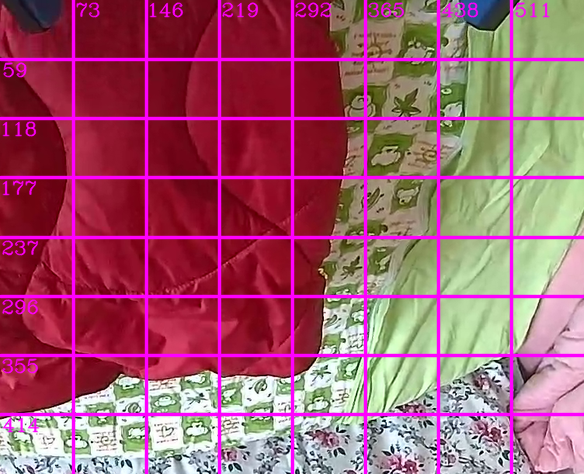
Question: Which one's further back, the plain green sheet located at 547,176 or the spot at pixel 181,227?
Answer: plain green sheet located at 547,176

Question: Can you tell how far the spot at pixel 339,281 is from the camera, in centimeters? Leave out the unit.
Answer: 49.6

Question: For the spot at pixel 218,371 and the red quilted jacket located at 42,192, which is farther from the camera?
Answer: spot at pixel 218,371

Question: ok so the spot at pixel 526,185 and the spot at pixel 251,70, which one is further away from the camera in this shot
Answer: spot at pixel 526,185

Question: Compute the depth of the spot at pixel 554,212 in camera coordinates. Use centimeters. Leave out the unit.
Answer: 54.6

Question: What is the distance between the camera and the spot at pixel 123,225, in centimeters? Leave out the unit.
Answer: 23.3

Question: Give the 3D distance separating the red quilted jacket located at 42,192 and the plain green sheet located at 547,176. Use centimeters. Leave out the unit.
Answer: 50.1

